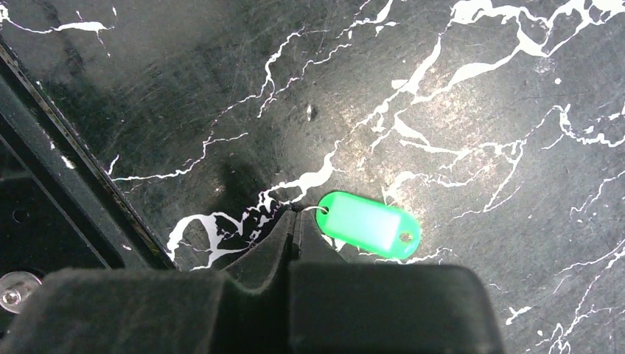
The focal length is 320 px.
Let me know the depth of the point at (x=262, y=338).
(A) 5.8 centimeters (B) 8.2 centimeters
A
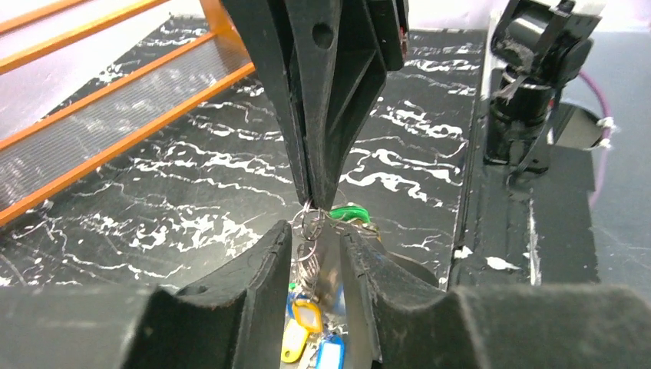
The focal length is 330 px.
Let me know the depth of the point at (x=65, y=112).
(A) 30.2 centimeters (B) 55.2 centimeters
B
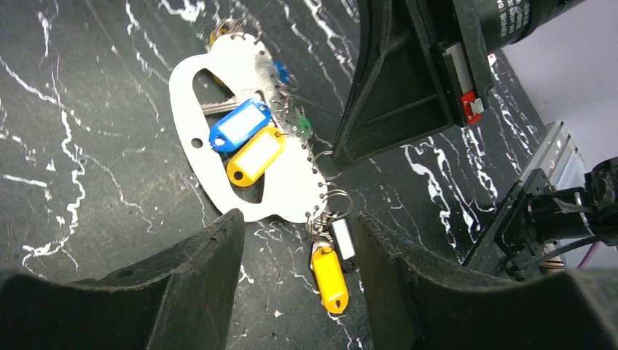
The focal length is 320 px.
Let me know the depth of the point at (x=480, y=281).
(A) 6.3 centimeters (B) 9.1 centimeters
A
